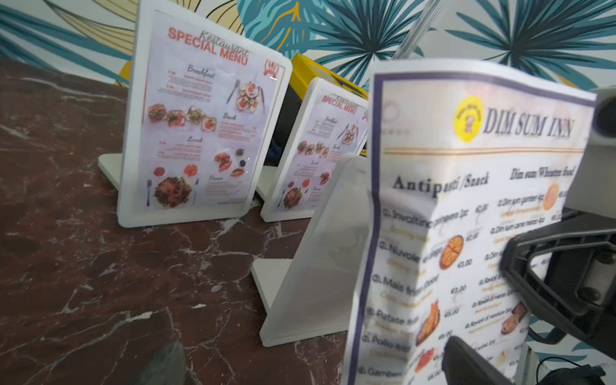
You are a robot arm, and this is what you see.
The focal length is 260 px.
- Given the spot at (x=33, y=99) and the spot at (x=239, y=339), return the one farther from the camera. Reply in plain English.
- The spot at (x=33, y=99) is further.
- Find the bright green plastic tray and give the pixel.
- I can't see the bright green plastic tray here.
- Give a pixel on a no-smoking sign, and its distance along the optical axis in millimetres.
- I can't see the no-smoking sign here.
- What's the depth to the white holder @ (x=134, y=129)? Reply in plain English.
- The camera is 258 millimetres from the white holder @ (x=134, y=129).
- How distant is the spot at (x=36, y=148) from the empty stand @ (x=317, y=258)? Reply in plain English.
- About 348 millimetres apart.
